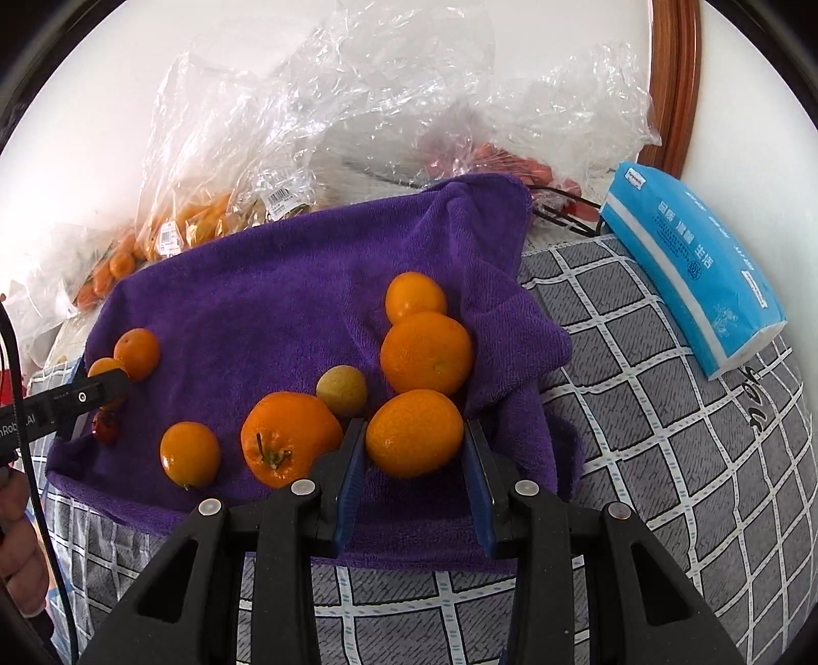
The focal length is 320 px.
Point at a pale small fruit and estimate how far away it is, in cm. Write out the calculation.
Location: (342, 386)
Edges: (341, 365), (341, 417)
Apparent span = 417 - 365 = 52 px
Physical span: about 2.3 cm
Depth = focal length * physical span / apparent span = 320 * 2.3 / 52 = 14.2 cm
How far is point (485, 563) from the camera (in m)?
0.09
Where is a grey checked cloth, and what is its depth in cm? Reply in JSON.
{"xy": [629, 393], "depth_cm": 13.4}
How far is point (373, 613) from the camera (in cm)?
9.3
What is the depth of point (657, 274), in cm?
15.9
